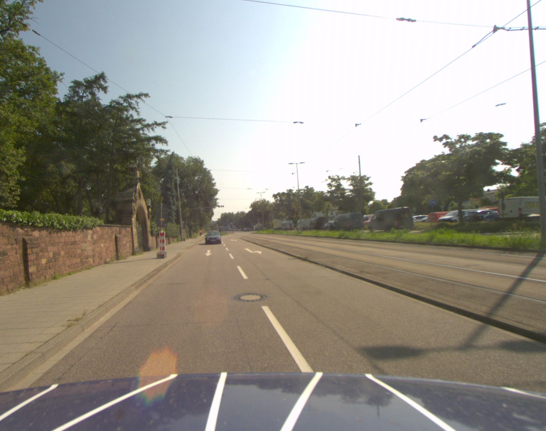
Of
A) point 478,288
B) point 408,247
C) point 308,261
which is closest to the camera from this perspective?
point 478,288

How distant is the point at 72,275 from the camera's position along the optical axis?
9185 mm

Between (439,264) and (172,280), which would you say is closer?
(172,280)

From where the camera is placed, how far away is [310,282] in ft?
27.1

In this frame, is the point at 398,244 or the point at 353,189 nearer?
the point at 398,244

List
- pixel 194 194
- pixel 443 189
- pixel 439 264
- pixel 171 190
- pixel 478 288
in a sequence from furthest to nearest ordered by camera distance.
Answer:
pixel 194 194 → pixel 171 190 → pixel 443 189 → pixel 439 264 → pixel 478 288

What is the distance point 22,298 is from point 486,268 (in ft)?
42.0

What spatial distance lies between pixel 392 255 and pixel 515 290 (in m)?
6.47

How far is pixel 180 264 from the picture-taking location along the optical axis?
13.1m

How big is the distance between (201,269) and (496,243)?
12.1 meters

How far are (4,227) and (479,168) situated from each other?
31559 mm

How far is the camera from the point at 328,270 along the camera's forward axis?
10.3 metres

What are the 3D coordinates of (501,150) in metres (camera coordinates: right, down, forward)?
(16.38, -4.73, 24.61)

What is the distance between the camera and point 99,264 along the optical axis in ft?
38.1

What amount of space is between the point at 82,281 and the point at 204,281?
413cm

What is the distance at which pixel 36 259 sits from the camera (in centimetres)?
717

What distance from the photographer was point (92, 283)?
26.1 ft

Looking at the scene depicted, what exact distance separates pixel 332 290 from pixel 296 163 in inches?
1396

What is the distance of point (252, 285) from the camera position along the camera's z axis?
8.02 m

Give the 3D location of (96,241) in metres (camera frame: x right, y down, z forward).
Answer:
(-8.06, 1.14, 11.53)

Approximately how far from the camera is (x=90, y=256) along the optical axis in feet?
35.4

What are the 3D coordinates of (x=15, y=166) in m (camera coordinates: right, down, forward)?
(-10.94, -2.13, 10.30)

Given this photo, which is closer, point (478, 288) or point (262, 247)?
point (478, 288)
